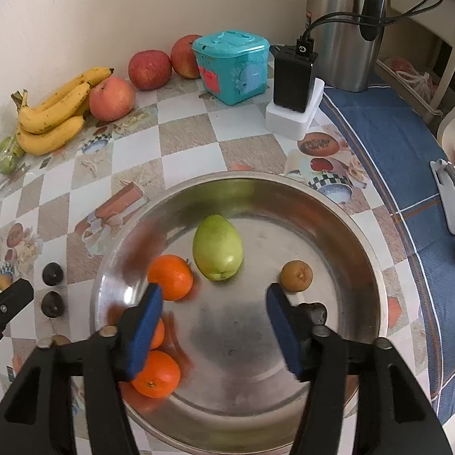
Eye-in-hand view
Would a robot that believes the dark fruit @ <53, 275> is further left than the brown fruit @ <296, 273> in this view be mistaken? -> No.
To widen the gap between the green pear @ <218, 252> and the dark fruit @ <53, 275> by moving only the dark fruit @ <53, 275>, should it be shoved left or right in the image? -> Left.
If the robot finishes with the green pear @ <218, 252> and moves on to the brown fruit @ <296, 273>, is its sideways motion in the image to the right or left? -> Right.
